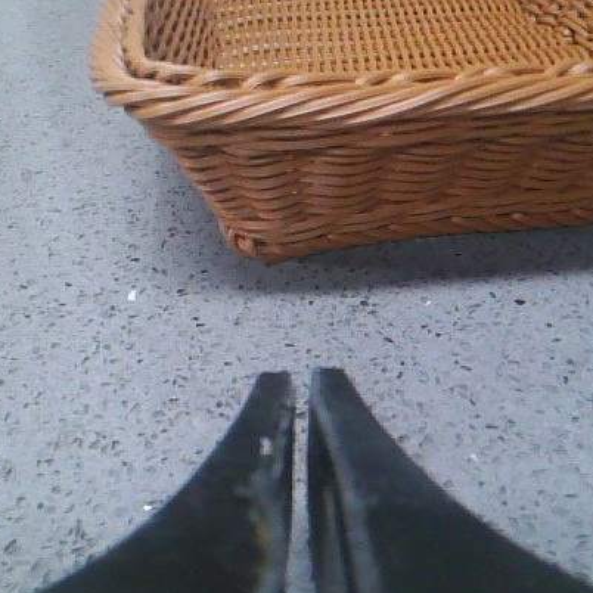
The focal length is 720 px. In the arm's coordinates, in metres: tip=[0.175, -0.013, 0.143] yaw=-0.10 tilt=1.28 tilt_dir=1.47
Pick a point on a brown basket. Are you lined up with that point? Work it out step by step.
Brown basket: pixel (443, 148)
Going straight down, the gripper lands at: (287, 583)
Error right in the picture ≈ 0.037 m
Error up in the picture ≈ 0.090 m
Picture right, in the arm's axes = (cos(yaw), sin(yaw)) = (cos(-0.10), sin(-0.10)) = (0.995, -0.100)
Picture up, in the arm's axes = (-sin(yaw), cos(yaw)) = (0.100, 0.995)
Move = error right × picture right + error up × picture up = 0.037 × (0.995, -0.100) + 0.090 × (0.100, 0.995) = (0.046, 0.086) m
New position = tip + move = (0.175, -0.013) + (0.046, 0.086) = (0.221, 0.073) m
Length of the move = √(0.046² + 0.086²) = 0.098 m
Lined up (within 0.02 m)? 0.098 ≥ 0.02, so no
